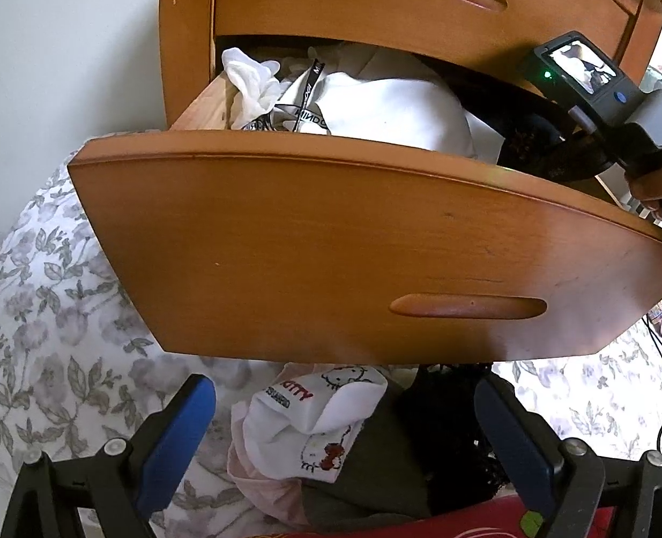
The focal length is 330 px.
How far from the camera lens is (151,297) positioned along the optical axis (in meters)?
0.149

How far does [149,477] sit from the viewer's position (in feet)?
0.198

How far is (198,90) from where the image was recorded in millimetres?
244

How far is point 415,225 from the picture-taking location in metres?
0.119

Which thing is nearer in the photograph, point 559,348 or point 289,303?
point 289,303

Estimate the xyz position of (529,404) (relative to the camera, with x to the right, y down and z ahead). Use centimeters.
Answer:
(24.1, 16.2, 32.1)

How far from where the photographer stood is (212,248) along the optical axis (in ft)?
0.411

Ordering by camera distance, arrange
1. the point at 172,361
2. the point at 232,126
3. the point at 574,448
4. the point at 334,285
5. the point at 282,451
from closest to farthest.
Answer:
the point at 574,448, the point at 334,285, the point at 282,451, the point at 232,126, the point at 172,361

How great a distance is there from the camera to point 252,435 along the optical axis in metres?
0.235

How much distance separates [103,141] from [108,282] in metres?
0.339

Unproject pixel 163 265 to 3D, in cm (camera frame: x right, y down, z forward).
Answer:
(-7.4, -0.2, 13.2)

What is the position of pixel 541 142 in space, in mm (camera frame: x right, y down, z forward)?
(218, -137, 275)

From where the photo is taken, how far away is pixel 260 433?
0.237m

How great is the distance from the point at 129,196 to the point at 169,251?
0.031 metres

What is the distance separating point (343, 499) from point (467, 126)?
0.349 meters

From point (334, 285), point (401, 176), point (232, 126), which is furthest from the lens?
point (232, 126)

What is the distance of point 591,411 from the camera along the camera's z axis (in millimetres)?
314

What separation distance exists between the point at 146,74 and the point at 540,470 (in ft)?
2.618

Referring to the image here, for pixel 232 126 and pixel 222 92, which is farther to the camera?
pixel 232 126

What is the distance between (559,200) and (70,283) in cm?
51.1

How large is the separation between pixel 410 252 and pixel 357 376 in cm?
14.1

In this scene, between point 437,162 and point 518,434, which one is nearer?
point 518,434

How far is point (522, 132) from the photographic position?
0.287 metres
